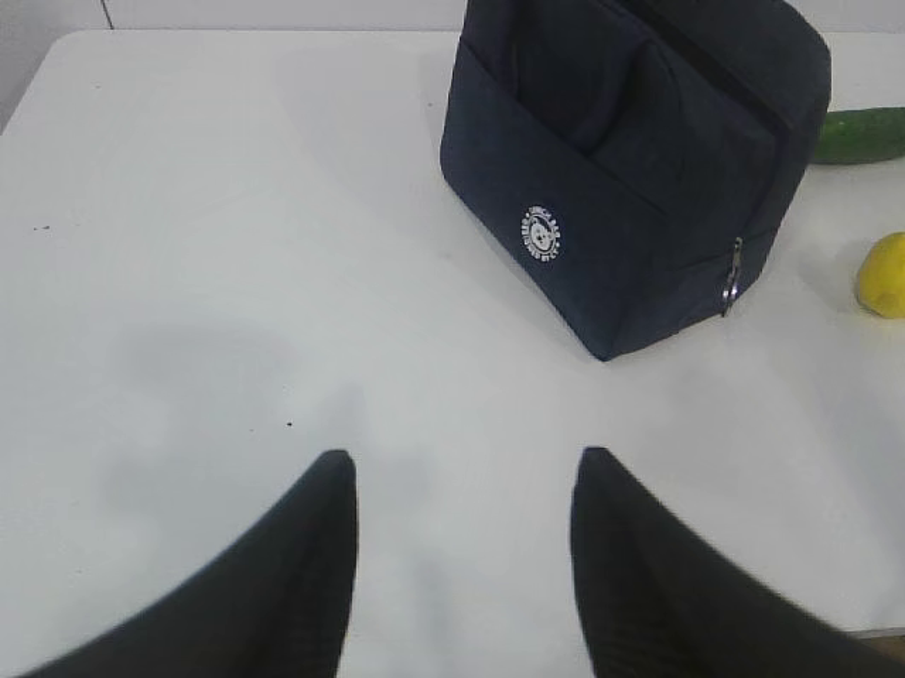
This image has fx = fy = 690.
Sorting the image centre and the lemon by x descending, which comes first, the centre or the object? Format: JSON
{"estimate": "the object"}
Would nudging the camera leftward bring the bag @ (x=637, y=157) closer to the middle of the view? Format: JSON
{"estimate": "no"}
